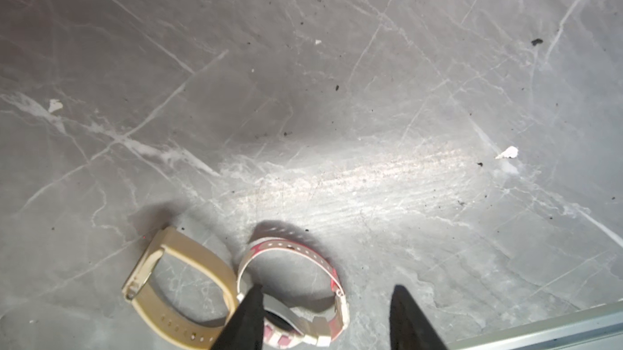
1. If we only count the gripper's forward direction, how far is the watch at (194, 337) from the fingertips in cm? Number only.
4.7
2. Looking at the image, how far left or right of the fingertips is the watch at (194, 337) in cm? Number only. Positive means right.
-8.1
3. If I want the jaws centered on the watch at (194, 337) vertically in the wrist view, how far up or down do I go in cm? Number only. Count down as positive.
+9.6
